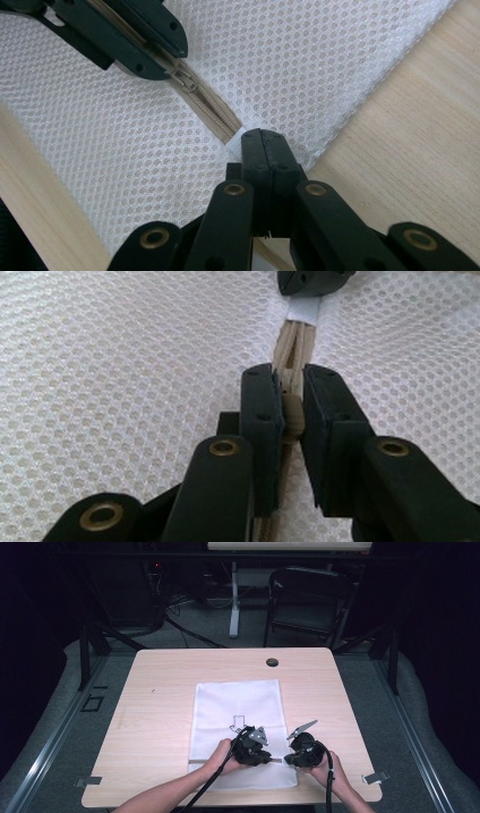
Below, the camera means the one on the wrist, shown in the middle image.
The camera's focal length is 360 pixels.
Along the viewing direction, how far away is the tan zipper @ (x=292, y=342)? In cm, please.
About 13.5 centimeters
Is the surface at (x=415, y=477) nearer to the point the photo was taken from than the surface at (x=215, y=389)? Return a boolean.
True
What's the depth to the surface at (x=84, y=358)? In cm, please.
About 12.9 centimeters
Tell me which of the surface at (x=313, y=514) and the surface at (x=136, y=311) is more distant from the lens.
The surface at (x=136, y=311)
